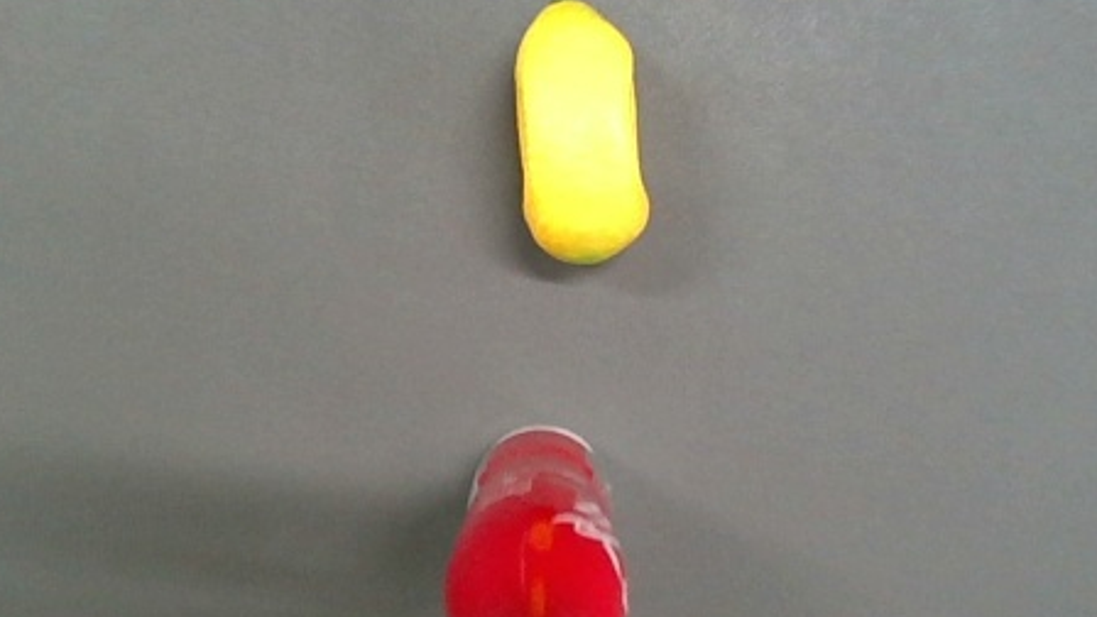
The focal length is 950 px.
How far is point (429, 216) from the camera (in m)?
0.344
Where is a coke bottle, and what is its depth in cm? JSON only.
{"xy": [539, 586], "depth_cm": 21.5}
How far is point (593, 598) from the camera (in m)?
0.217
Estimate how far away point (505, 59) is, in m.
0.333
